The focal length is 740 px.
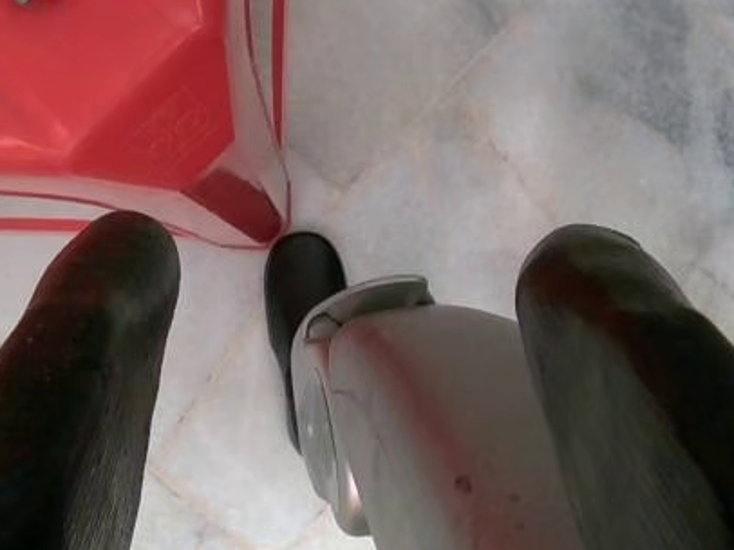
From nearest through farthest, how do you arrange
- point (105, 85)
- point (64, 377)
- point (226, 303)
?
1. point (64, 377)
2. point (105, 85)
3. point (226, 303)

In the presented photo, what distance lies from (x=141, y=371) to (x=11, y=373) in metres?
0.019

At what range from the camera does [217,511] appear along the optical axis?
635 mm

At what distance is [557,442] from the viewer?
0.099m

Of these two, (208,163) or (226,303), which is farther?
(226,303)

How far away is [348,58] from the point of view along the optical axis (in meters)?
0.619

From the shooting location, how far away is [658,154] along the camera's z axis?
0.666 metres

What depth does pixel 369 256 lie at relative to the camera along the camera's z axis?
0.638m

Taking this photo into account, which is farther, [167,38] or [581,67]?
[581,67]

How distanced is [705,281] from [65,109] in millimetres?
632

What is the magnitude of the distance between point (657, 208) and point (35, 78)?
1.967 feet

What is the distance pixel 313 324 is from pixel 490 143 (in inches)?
13.27

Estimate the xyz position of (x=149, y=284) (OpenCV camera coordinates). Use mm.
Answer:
(-27, 1, 90)

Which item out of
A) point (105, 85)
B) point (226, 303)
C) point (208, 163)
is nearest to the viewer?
point (105, 85)

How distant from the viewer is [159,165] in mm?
207

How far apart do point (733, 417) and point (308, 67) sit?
584 mm

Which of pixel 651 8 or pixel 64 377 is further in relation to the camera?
pixel 651 8

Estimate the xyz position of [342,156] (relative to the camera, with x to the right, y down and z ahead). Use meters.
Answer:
(-0.021, -0.101, 0.626)

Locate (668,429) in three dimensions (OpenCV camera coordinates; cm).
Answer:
(2.7, 1.4, 6.9)

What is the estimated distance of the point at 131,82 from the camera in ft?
0.587

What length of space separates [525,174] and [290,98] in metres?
0.213

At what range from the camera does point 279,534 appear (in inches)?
25.39

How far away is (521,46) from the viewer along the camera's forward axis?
0.639m
